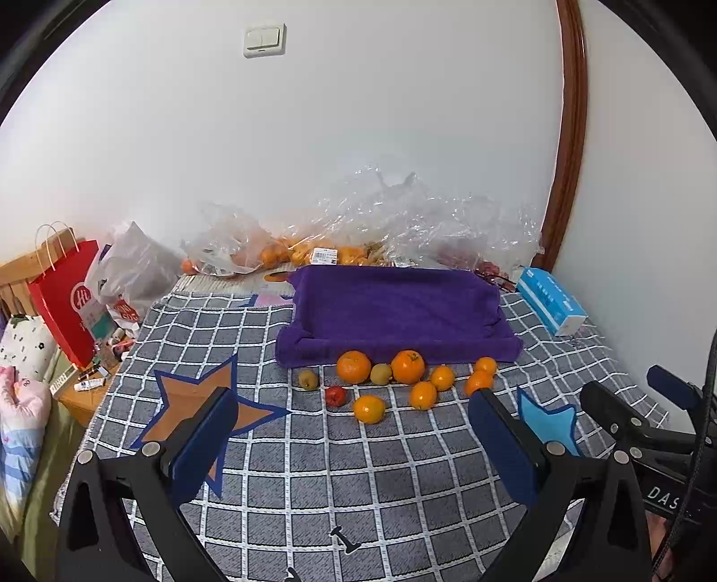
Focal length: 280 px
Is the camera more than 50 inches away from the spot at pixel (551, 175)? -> no
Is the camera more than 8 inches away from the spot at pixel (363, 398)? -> yes
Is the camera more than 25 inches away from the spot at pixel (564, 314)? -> no
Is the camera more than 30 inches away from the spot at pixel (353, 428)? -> no
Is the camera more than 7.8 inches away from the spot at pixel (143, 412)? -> yes
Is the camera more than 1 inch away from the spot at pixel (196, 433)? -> yes
